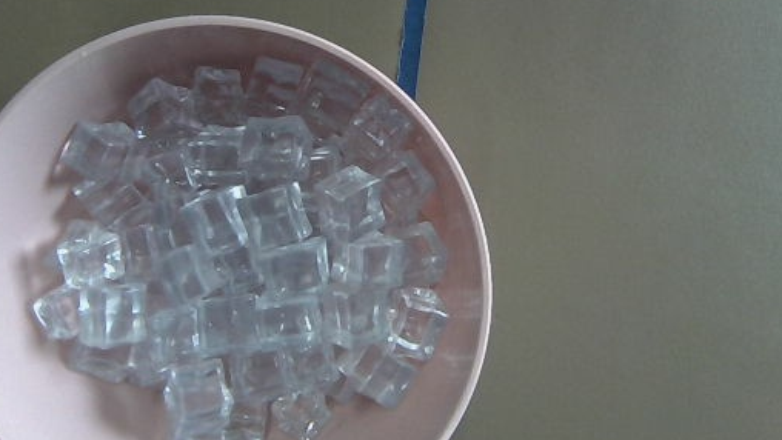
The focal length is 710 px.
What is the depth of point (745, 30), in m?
0.343
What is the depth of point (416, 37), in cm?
34.8
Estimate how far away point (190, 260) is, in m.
0.299
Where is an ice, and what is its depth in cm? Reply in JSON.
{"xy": [348, 194], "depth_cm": 29.3}
